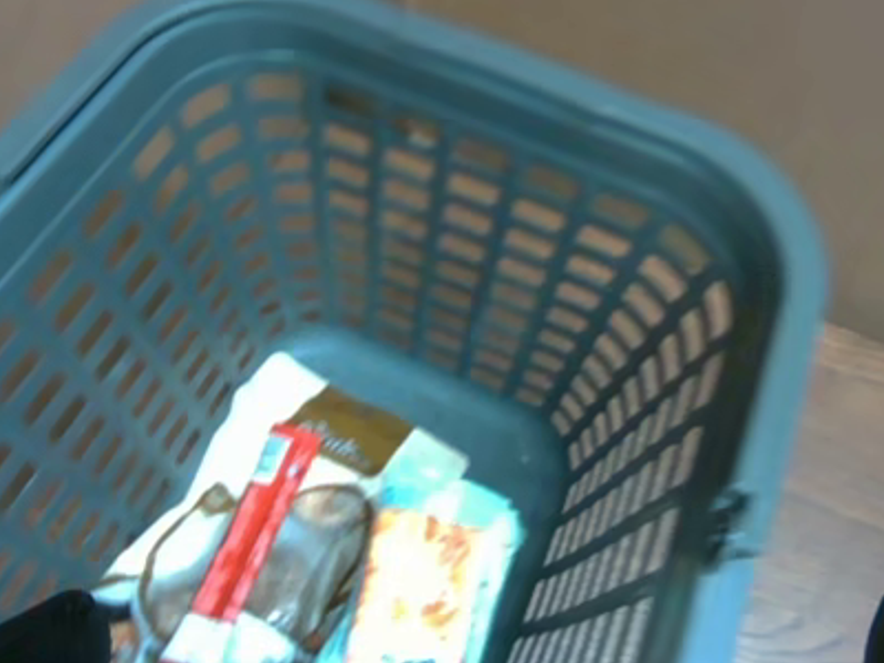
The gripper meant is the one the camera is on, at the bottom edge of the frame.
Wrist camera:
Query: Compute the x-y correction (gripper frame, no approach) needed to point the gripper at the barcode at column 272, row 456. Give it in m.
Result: left by 0.125 and down by 0.170
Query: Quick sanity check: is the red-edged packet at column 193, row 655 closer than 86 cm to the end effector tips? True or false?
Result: true
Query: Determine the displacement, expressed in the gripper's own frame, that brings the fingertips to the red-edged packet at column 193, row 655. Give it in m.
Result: left by 0.150, down by 0.229 and forward by 0.207
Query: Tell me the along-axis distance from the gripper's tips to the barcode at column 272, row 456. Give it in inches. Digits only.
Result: 12.2
